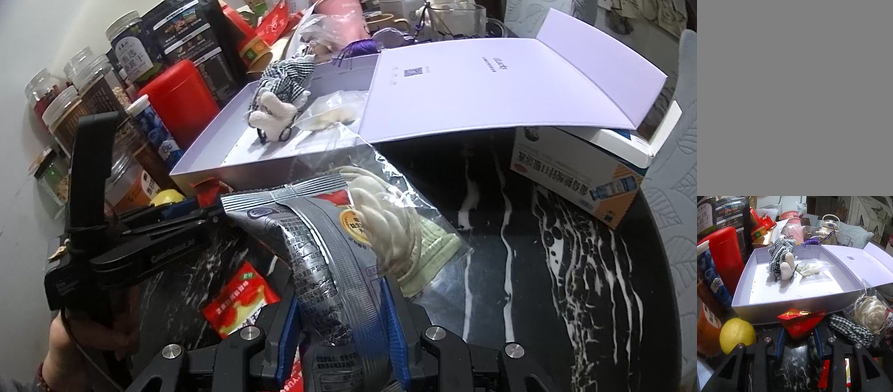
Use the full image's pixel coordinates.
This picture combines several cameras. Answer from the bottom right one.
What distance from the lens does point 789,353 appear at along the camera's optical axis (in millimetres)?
117

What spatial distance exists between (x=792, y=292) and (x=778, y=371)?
15.5cm

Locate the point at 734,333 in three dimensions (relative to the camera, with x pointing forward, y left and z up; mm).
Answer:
(84, 72, -46)

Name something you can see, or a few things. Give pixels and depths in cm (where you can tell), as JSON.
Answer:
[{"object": "checked scrunchie", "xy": [848, 328], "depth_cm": 12.2}, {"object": "open lilac box", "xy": [771, 310], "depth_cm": 12.1}, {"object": "red canister", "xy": [726, 256], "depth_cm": 13.2}, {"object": "blue tube", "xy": [711, 274]}, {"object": "checked plush toy", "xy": [784, 259], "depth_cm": 18.4}, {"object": "red foil packet", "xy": [800, 322], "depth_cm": 9.8}]

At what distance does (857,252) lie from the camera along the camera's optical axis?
255 millimetres

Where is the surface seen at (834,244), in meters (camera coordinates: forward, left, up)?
(0.321, -0.162, 0.209)

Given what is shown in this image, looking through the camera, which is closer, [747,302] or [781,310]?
[781,310]

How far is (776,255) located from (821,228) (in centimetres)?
37.6

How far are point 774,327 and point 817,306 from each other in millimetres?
79

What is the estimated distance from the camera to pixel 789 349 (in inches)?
4.78

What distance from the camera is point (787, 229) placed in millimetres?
267

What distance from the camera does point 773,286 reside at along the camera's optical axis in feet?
0.690

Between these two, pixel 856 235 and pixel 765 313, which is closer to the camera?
pixel 765 313

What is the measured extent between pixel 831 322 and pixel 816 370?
0.082 metres

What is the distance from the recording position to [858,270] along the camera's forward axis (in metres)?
0.169

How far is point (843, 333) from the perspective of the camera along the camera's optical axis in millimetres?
125

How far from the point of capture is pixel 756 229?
0.732 ft

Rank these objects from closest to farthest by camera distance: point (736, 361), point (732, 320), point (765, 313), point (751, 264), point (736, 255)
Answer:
point (736, 361), point (732, 320), point (765, 313), point (736, 255), point (751, 264)
